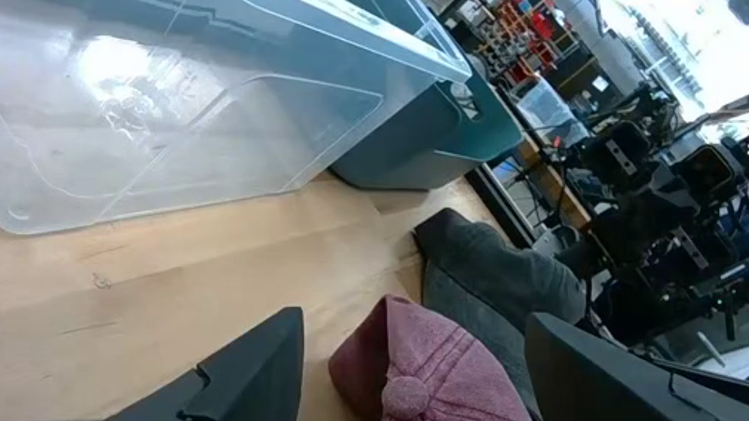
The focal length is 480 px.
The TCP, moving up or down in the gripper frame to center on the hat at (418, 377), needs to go 59 millimeters down.
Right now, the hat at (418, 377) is 91 millimeters from the gripper tips.
